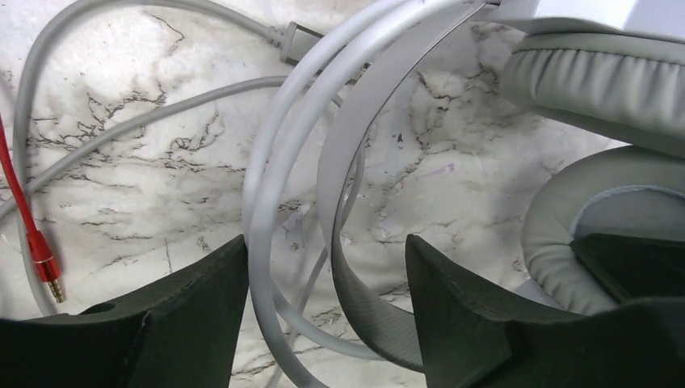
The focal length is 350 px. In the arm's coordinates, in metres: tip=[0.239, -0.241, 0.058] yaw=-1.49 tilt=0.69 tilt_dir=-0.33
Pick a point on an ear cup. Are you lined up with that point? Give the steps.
Ear cup: pixel (600, 81)
Spot straight below the gripper: (304, 211)
Gap right in the picture ≈ 0.087 m
Gap up in the picture ≈ 0.064 m
Picture right, in the arm's axes = (cos(yaw), sin(yaw)) = (cos(-1.49), sin(-1.49)) = (0.081, -0.997)
Picture up, in the arm's axes = (-sin(yaw), cos(yaw)) = (0.997, 0.081)
Move = gap right × picture right + gap up × picture up = 0.087 × (0.081, -0.997) + 0.064 × (0.997, 0.081) = (0.071, -0.082) m
New position = tip + move = (0.239, -0.241) + (0.071, -0.082) = (0.310, -0.323) m
Length of the move = √(0.071² + (-0.082)²) = 0.108 m
Lined up (within 0.02 m)? 0.108 ≥ 0.02, so no
